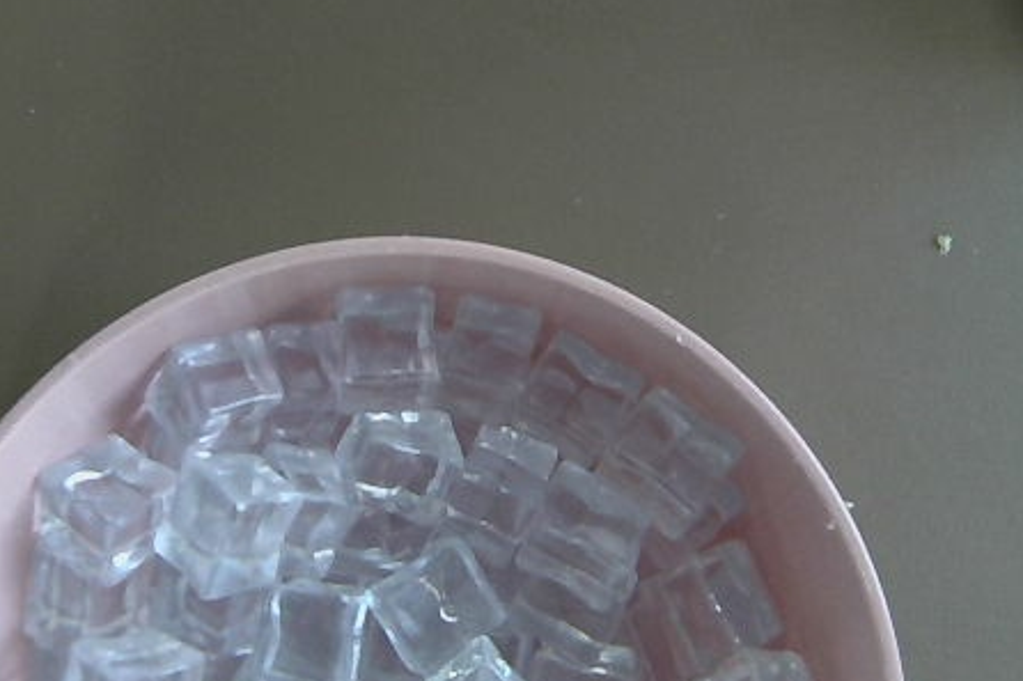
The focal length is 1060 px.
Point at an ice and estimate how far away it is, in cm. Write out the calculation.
Pixel: (104, 496)
Opposite edges: (46, 469), (151, 539)
Size in the image = sqrt((151 - 46)**2 + (539 - 469)**2) = 126 px
Real size ~ 2.7 cm
Depth = focal length * real size / size in the image = 1060 * 2.7 / 126 = 22.7 cm
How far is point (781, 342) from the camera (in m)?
0.31
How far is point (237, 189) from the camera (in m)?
0.31
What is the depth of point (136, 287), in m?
0.31
